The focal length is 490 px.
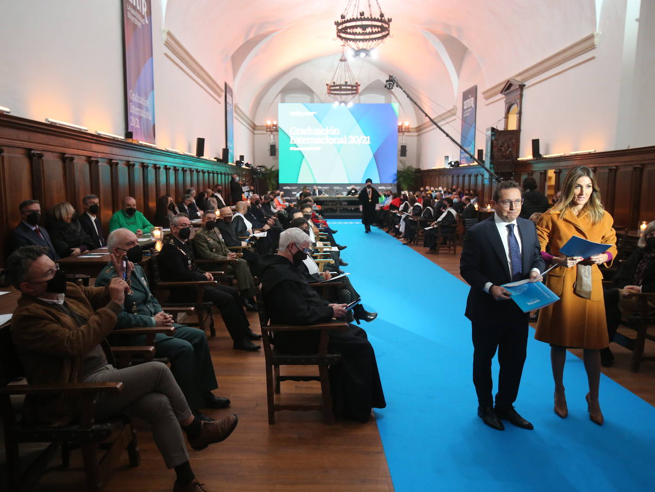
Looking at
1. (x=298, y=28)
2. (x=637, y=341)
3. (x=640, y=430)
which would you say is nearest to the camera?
(x=640, y=430)

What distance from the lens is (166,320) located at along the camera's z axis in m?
2.88

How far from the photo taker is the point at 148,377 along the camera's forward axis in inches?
85.6

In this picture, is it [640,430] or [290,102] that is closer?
[640,430]

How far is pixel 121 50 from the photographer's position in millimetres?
7215

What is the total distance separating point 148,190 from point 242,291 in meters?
4.05

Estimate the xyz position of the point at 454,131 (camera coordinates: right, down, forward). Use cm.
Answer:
(493, -447, 1910)

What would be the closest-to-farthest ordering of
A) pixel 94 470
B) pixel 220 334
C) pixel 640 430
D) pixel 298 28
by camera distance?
pixel 94 470 < pixel 640 430 < pixel 220 334 < pixel 298 28

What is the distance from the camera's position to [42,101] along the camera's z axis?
199 inches

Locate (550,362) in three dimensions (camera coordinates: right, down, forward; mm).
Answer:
(1865, 974, 4133)

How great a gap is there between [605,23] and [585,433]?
838 centimetres

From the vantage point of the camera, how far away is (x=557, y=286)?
2.94m

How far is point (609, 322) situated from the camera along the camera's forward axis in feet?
13.3

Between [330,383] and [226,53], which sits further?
[226,53]

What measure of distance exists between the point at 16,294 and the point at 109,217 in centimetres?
434

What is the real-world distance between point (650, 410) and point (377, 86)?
23031 mm

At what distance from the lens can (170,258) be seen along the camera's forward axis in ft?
13.3

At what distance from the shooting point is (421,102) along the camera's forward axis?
2274cm

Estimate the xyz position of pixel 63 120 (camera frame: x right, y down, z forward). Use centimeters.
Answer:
(-305, -144, 552)

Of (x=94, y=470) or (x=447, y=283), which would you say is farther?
(x=447, y=283)

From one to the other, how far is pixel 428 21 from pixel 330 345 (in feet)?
48.4

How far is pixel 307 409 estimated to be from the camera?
297 cm

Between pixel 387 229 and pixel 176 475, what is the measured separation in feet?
42.8
